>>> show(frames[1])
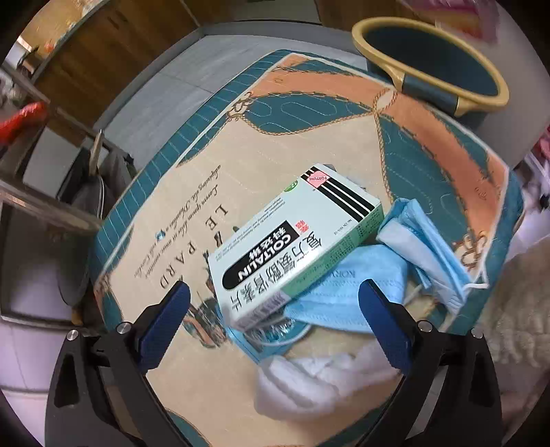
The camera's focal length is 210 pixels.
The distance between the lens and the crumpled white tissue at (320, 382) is 9.6 cm.
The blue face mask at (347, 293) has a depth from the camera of 11.8 cm.
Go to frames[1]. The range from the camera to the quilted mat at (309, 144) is 19.1 cm.
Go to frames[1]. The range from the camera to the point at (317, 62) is 21.8 cm.
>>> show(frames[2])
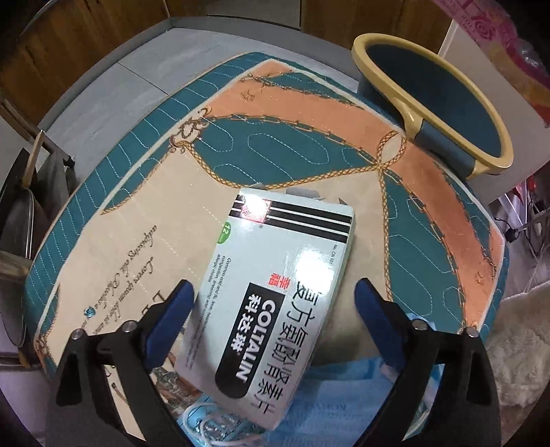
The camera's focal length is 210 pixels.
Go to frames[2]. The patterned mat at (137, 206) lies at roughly 14.5 cm from the camera.
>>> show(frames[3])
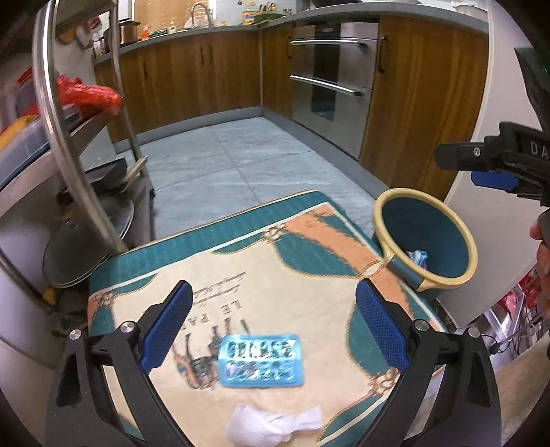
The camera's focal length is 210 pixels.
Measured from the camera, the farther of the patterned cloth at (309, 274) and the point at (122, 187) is the point at (122, 187).
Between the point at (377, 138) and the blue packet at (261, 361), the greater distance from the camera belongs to the point at (377, 138).
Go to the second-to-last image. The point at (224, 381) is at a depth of 8.6 cm.
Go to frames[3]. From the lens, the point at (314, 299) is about 27.5 cm away.
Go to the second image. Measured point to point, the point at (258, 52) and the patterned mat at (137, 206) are 22.9 cm apart.
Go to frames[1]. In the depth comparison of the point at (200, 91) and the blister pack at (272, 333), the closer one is the blister pack at (272, 333).
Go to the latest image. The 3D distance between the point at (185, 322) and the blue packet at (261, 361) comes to 11.4 cm.
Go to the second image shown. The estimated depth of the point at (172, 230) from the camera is 13.9 cm.
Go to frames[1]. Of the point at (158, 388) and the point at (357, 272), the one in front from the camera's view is the point at (357, 272).
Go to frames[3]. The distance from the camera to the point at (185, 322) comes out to 24.7 cm.
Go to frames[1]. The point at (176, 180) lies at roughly 23.4 cm from the camera.
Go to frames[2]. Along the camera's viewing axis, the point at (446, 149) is 12.6 cm out.
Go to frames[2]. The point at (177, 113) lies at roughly 17.0 cm from the camera.
